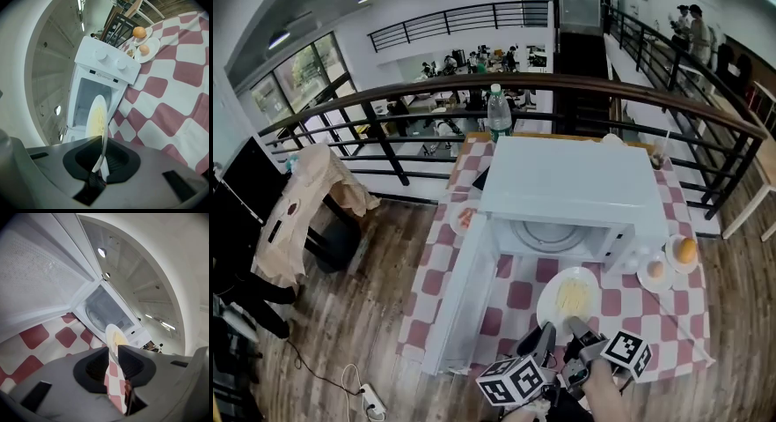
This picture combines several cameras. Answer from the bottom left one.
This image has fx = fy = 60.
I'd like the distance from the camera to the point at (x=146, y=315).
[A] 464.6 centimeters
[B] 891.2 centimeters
[A]
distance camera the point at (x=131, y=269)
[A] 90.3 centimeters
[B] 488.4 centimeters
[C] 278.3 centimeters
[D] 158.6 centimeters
[C]
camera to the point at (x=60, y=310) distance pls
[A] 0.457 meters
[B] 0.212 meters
[B]
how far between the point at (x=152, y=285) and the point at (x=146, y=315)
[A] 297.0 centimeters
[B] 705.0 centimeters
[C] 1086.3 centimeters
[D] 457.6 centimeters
[A]
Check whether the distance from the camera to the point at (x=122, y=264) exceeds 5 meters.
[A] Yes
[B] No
[B]
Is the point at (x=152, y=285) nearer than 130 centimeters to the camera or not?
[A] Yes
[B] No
[B]
